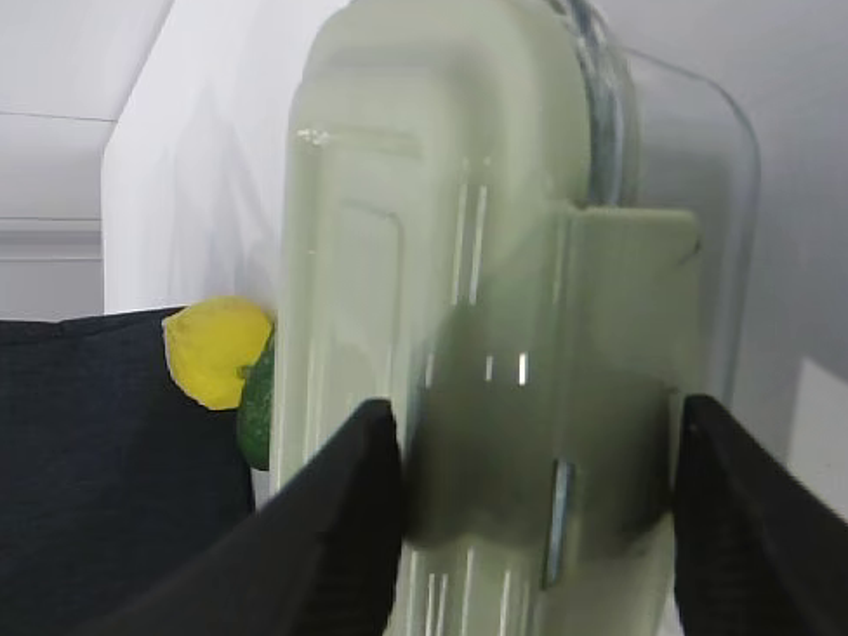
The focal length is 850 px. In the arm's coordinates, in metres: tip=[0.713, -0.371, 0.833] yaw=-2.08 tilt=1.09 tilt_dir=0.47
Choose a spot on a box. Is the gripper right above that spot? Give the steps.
Box: at (504, 346)
Going straight down, the gripper lands at: (534, 456)
Gap right in the picture ≈ 0.015 m, ignoring height (the point only appears left of the landing spot because of the viewpoint)
Gap up in the picture ≈ 0.015 m
Picture right, in the arm's axes = (cos(yaw), sin(yaw)) = (cos(-2.08), sin(-2.08)) = (-0.487, -0.873)
Picture up, in the arm's axes = (-sin(yaw), cos(yaw)) = (0.873, -0.487)
Move = gap right × picture right + gap up × picture up = 0.015 × (-0.487, -0.873) + 0.015 × (0.873, -0.487) = (0.006, -0.020) m
Goal = tip + move = (0.713, -0.371) + (0.006, -0.020) = (0.719, -0.391) m
Length of the move = √(0.006² + (-0.020)²) = 0.021 m
Lined up (within 0.02 m)? 0.021 ≥ 0.02, so no
